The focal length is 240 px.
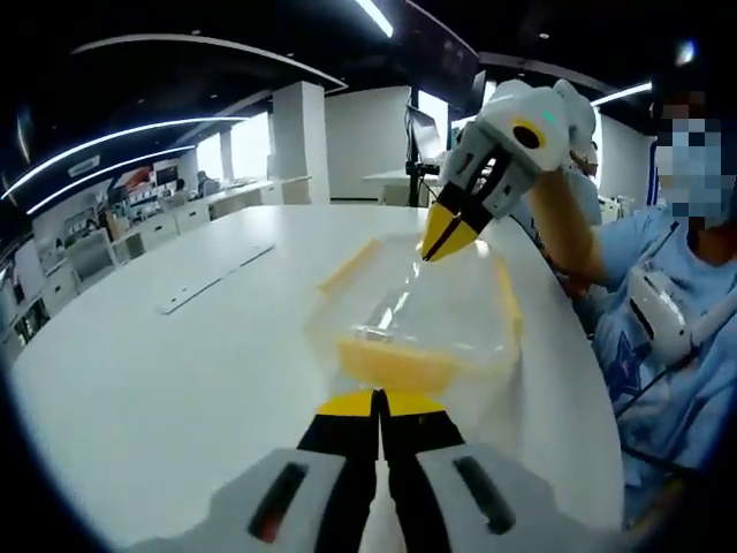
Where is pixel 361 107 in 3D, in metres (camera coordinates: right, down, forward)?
(-0.284, -3.322, 3.999)

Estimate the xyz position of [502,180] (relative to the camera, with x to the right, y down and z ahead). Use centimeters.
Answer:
(11.1, -8.2, 17.9)

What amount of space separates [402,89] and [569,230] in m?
4.87

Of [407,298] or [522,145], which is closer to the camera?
[522,145]

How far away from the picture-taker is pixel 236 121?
4.11 metres

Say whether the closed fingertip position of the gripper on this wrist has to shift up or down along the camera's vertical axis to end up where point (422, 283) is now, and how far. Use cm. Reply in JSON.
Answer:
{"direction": "up", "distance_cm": 3.8}

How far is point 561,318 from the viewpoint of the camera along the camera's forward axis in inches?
9.53

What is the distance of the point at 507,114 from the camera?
0.12m

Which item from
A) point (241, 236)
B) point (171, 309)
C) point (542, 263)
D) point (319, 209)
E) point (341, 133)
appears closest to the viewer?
point (171, 309)

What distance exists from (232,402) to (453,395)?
7.41 inches

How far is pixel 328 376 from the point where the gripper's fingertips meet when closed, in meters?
0.09

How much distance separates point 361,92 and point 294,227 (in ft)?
15.63

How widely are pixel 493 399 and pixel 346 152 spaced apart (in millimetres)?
5080

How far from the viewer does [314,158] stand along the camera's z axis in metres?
3.87

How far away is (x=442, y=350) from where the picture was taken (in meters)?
0.22

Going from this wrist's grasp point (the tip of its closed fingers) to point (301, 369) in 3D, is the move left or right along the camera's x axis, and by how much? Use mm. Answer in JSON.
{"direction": "left", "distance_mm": 66}

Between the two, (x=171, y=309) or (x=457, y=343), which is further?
(x=171, y=309)

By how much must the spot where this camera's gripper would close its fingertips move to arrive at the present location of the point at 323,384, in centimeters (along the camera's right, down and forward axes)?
(-4.2, 4.3, 6.6)

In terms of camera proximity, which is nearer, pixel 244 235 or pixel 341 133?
pixel 244 235

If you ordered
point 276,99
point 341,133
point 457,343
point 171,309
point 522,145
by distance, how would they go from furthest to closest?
1. point 341,133
2. point 276,99
3. point 171,309
4. point 457,343
5. point 522,145

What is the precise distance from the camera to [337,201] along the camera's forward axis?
490.7 cm

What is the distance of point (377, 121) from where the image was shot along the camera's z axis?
4.05 m

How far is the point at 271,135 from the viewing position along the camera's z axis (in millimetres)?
4025

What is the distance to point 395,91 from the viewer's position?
3.69 m

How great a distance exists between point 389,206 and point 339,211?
178mm

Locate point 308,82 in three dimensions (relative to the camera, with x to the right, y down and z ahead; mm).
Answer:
(-1210, -3461, 3225)

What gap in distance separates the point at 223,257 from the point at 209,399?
0.39 m
